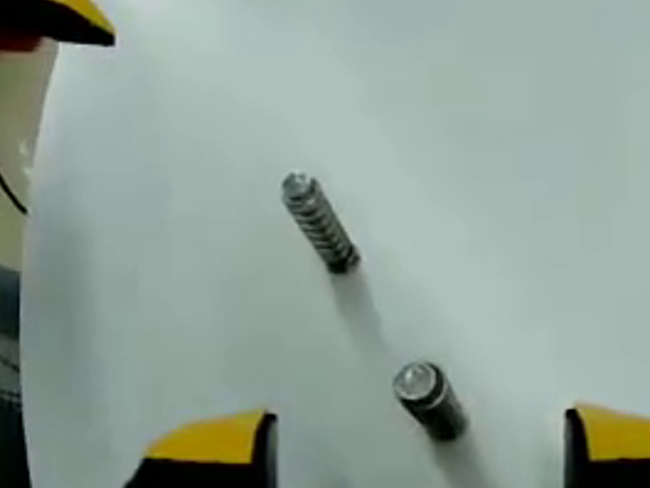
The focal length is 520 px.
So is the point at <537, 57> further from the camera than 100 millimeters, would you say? Yes
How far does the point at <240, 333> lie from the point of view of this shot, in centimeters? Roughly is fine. About 24 centimeters
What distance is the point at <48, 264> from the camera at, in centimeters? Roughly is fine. About 31 centimeters
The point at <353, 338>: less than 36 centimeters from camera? Yes
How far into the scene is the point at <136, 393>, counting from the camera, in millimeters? About 239 millimeters
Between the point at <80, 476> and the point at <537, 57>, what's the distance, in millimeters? About 339 millimeters
